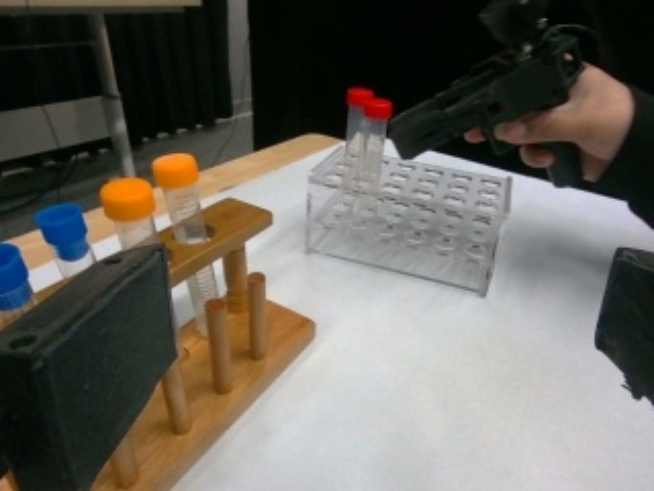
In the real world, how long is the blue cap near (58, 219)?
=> 2.2 cm.
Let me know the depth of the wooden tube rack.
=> 25.5 cm.
